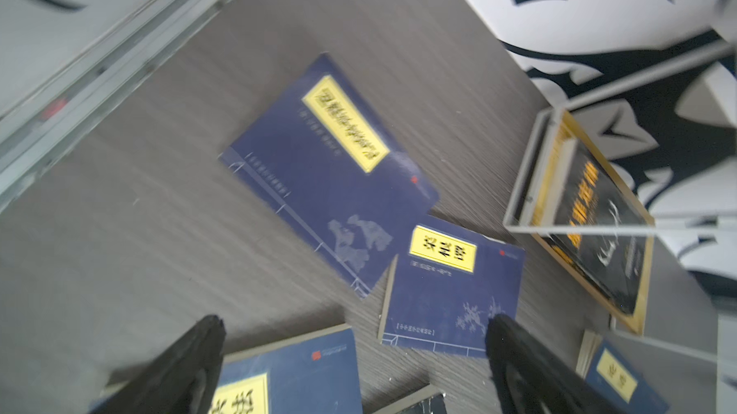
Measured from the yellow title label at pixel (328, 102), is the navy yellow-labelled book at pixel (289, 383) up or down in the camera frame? down
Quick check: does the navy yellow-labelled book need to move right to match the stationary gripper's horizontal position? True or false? true
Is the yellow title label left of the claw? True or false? true
